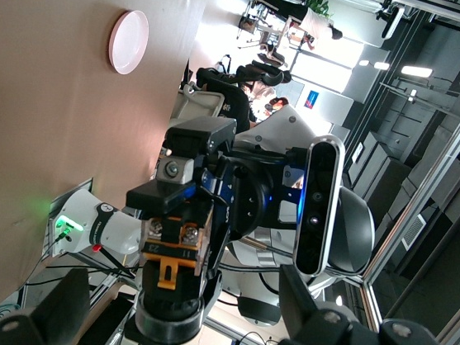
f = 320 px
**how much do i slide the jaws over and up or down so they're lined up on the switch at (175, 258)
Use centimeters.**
left by 0.4, then up by 1.5

